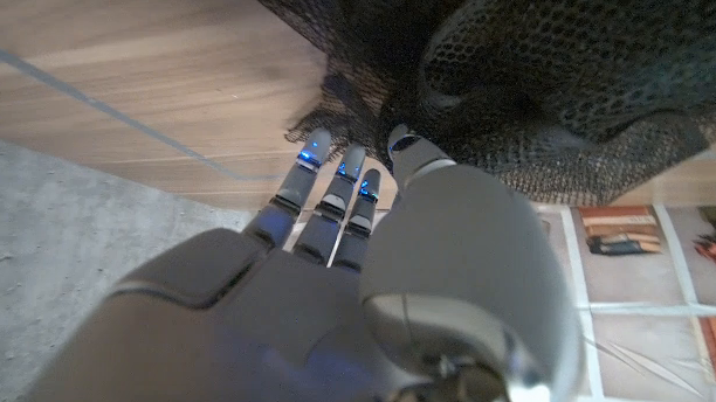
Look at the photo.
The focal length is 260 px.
estimated 3D distance, the spot at pixel (225, 152) to the spot at pixel (156, 112): 0.093m
estimated 3D distance, the spot at pixel (129, 34) to the spot at pixel (630, 268): 0.787m
estimated 3D distance, the spot at pixel (143, 234) to the spot at pixel (270, 52): 0.522m
camera-to-spot at pixel (225, 152) distance: 0.355m
depth difference (the spot at pixel (143, 234) farther than the spot at pixel (129, 34)): 0.343m
